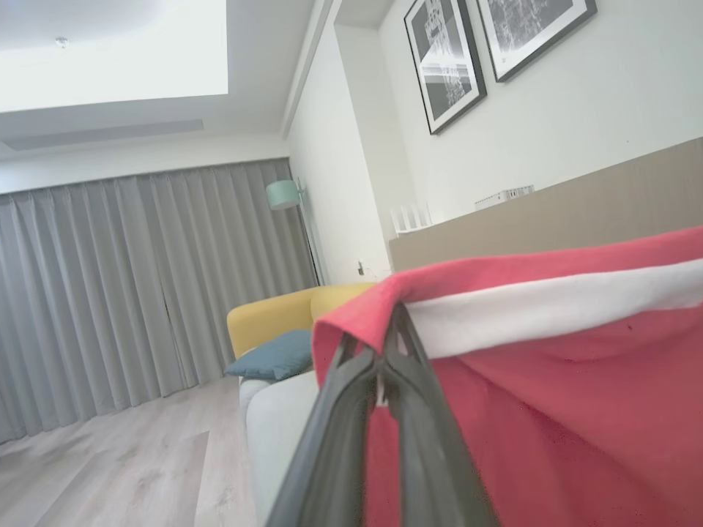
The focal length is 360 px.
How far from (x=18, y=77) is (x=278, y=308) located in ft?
7.400

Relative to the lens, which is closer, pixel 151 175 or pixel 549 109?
pixel 549 109

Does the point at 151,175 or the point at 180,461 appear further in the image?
the point at 151,175

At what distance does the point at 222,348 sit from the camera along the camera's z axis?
11.837 feet

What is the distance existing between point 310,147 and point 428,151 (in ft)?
4.689

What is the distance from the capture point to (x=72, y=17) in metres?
2.037

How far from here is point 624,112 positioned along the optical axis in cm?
96.7

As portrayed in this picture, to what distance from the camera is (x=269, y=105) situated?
3.402 m

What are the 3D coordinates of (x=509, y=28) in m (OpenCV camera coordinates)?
(0.574, -0.861, 1.278)

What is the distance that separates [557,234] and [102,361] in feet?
12.356

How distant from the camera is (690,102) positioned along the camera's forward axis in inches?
31.68

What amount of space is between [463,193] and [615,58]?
83.4 cm

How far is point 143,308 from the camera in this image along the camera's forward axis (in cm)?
342.6

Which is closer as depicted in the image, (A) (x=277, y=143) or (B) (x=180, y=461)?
(B) (x=180, y=461)

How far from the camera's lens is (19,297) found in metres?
3.138

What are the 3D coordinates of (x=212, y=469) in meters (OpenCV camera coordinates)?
(-0.660, 0.982, 1.685)

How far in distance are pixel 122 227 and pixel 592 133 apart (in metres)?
3.736

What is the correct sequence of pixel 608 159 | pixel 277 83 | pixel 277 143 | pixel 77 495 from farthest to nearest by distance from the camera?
pixel 277 143
pixel 277 83
pixel 77 495
pixel 608 159

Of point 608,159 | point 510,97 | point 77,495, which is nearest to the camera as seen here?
point 608,159

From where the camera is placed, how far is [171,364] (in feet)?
11.307

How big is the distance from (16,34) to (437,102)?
2354mm

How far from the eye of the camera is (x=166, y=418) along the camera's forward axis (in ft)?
8.830

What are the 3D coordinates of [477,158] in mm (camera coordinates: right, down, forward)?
(568, -476, 1599)
